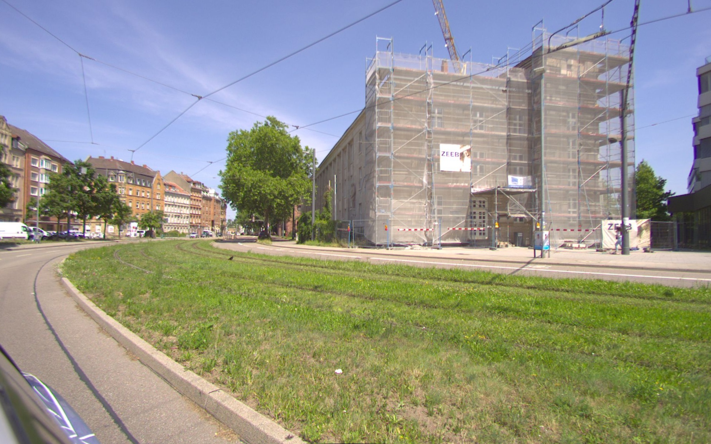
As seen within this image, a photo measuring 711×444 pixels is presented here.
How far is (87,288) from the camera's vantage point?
8.49m

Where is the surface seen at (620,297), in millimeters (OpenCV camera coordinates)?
(5571, 1540, 7621)

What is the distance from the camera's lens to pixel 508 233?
96.1 ft

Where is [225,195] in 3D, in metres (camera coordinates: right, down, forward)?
(-16.67, -3.22, 49.45)

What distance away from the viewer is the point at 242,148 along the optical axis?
48590 mm

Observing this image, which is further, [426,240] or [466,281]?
[426,240]

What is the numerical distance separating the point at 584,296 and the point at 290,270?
853 centimetres

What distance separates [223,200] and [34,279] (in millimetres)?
40791

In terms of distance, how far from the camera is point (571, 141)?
27.2 m

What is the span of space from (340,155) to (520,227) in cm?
2493

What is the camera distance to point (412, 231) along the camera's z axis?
2421 cm

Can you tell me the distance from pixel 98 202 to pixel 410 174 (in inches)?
1966

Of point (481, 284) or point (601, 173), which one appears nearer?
point (481, 284)

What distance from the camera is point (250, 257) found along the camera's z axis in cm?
1971

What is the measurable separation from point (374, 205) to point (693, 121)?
2625 inches

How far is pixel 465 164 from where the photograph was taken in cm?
2695

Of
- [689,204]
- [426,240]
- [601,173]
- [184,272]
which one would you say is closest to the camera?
[184,272]

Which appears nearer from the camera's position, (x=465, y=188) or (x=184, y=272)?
(x=184, y=272)

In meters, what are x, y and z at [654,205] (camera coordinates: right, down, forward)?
(52.79, -2.52, 64.08)

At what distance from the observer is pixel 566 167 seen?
28.8 m

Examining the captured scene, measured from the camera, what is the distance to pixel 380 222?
1194 inches

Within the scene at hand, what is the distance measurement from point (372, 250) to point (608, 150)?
19.7 m

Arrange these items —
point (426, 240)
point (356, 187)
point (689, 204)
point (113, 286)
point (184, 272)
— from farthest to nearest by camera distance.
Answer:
point (689, 204) > point (356, 187) > point (426, 240) > point (184, 272) > point (113, 286)
